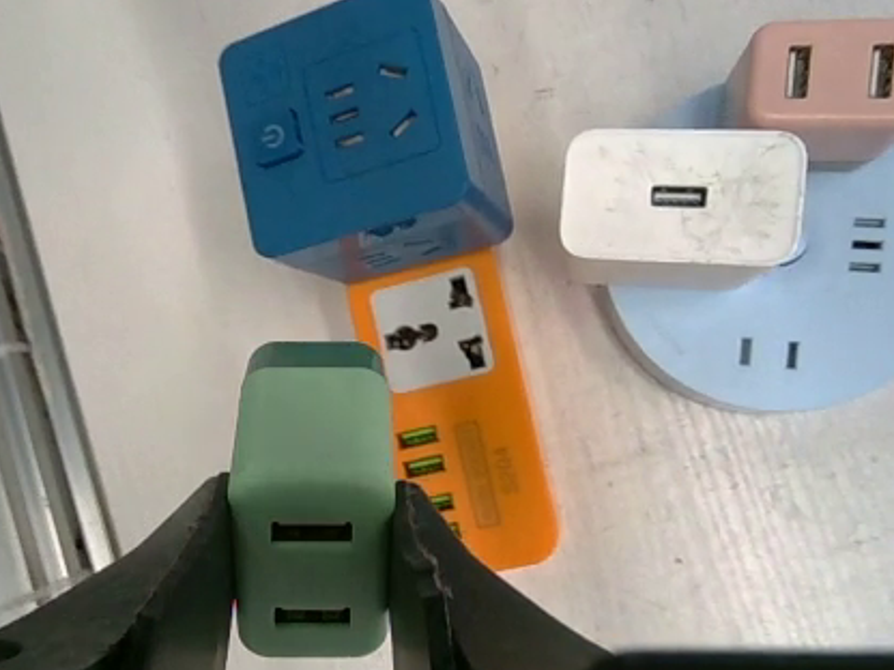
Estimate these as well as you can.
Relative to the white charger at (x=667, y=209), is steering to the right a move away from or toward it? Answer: Toward.
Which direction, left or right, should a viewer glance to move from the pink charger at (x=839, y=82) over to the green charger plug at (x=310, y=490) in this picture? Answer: Left.
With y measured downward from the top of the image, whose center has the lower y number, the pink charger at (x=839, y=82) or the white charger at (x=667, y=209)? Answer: The pink charger.
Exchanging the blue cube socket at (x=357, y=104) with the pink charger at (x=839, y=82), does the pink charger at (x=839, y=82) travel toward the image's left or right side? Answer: Left.
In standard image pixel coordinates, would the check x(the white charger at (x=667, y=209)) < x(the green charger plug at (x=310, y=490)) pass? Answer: No.
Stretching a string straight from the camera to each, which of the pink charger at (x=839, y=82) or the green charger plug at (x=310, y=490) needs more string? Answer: The pink charger.
